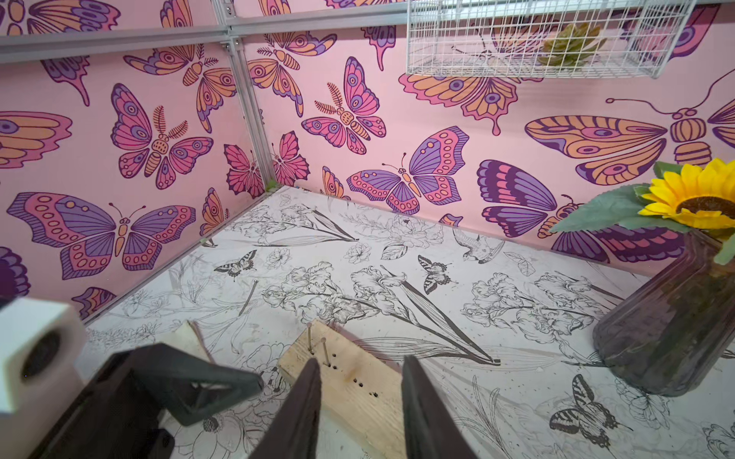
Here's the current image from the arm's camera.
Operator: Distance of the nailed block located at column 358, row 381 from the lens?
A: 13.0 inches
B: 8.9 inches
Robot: A
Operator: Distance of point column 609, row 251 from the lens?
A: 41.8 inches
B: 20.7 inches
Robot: B
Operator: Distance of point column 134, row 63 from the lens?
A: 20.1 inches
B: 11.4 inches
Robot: A
